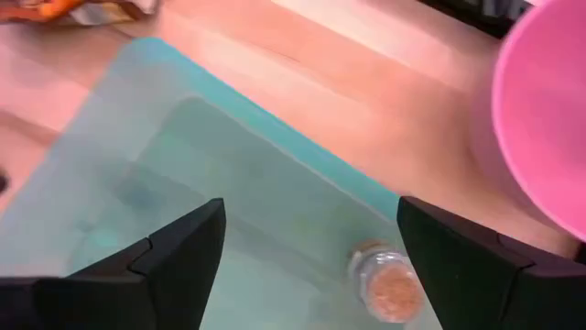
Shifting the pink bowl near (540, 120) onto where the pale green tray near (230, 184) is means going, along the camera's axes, 22 cm left, 5 cm down and 2 cm forward.
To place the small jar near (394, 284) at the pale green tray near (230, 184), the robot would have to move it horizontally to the left in the image.
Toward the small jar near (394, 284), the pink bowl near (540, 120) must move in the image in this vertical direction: down.
